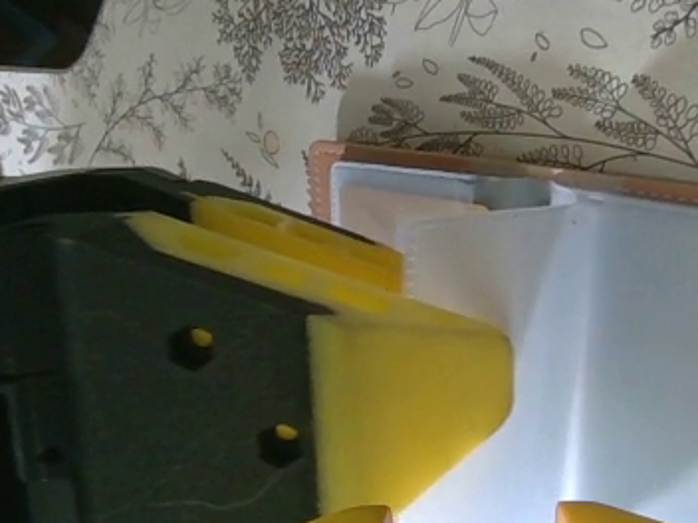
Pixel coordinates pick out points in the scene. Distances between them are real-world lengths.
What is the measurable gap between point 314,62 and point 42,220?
0.130m

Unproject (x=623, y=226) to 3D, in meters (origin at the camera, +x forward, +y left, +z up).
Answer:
(0.152, -0.056, 0.007)

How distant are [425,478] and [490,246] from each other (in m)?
0.053

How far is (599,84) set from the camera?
6.30 inches

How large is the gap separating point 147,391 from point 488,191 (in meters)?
0.099

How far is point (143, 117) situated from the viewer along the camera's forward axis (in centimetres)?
30.8

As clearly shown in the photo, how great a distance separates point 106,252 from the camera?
0.345 feet

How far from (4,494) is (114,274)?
0.041 metres

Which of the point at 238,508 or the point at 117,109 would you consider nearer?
the point at 238,508

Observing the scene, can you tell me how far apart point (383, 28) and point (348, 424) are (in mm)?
131

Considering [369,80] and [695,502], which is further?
[369,80]

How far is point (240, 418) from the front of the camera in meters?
0.106

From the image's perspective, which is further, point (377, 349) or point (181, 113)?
point (181, 113)

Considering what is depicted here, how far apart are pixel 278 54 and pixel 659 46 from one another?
4.96 inches

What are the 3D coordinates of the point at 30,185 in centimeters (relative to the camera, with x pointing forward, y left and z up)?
(13.2, 5.0, 1.2)

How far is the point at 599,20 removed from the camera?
0.157m

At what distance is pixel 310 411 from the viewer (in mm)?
103

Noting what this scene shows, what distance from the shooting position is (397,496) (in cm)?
11.3

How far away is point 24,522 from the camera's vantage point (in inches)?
4.88

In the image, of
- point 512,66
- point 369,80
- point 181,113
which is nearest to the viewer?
point 512,66

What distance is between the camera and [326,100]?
228mm

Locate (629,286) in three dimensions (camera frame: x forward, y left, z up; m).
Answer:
(0.153, -0.057, -0.005)

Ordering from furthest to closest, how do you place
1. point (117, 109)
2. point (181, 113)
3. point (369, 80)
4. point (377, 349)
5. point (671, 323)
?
point (117, 109)
point (181, 113)
point (369, 80)
point (671, 323)
point (377, 349)
